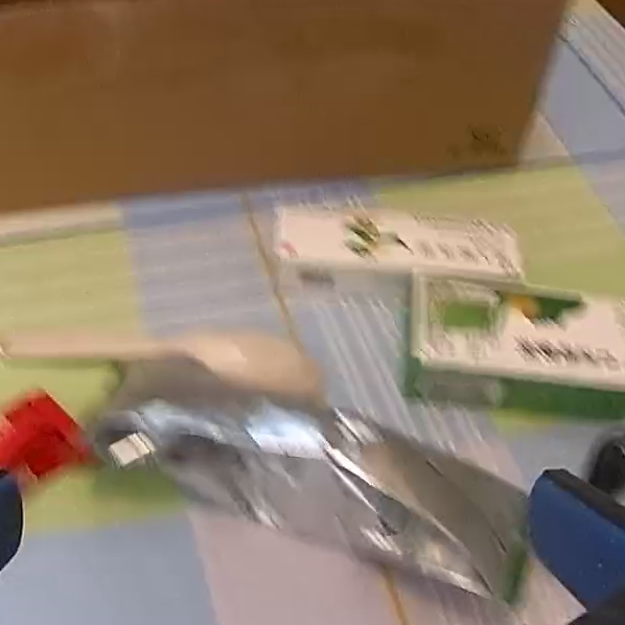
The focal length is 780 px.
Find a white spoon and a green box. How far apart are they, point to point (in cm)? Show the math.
White spoon: pixel (260, 360), depth ≈ 34.8 cm
Green box: pixel (504, 345), depth ≈ 34.6 cm
Difference across the image ≈ 11.1 cm
Depth difference = 34.8 − 34.6 = 0.2 cm
Total distance = √(difference across the image² + depth difference²) = √(11.1² + 0.2²) = 11.1 cm
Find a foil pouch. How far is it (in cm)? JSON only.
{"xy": [319, 472], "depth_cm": 27.7}
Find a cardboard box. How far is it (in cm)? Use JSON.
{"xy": [126, 24], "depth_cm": 33.5}
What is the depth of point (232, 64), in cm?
36.6
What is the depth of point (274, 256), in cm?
41.4
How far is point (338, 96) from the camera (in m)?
0.399
